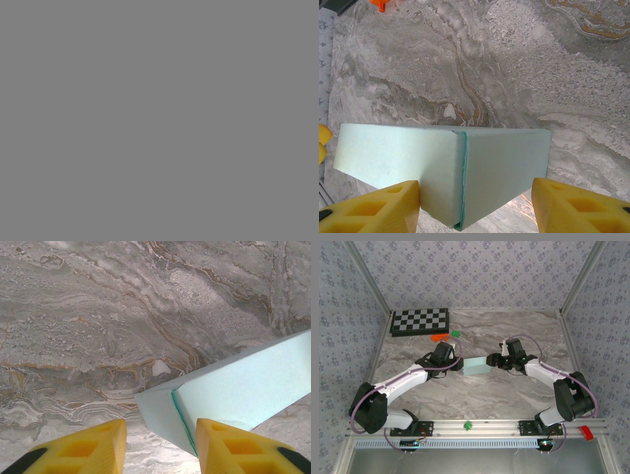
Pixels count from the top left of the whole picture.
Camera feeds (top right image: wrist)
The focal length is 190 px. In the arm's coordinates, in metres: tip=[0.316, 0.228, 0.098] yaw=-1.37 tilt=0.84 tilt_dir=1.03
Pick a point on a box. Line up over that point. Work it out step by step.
Box: at (440, 165)
Going straight down, the gripper lands at: (477, 188)
Offset right in the picture ≈ -0.006 m
Offset up in the picture ≈ 0.014 m
Picture right, in the arm's axes = (cos(yaw), sin(yaw)) = (cos(-1.37), sin(-1.37)) = (0.199, -0.980)
Picture up, in the arm's axes = (-sin(yaw), cos(yaw)) = (0.980, 0.199)
Move = offset right × picture right + offset up × picture up = -0.006 × (0.199, -0.980) + 0.014 × (0.980, 0.199) = (0.013, 0.009) m
New position = tip + move = (0.316, 0.228) + (0.013, 0.009) = (0.329, 0.237) m
Distance to move = √(0.013² + 0.009²) = 0.016 m
Lined up to begin with (within 0.02 m)? 0.016 < 0.02, so yes
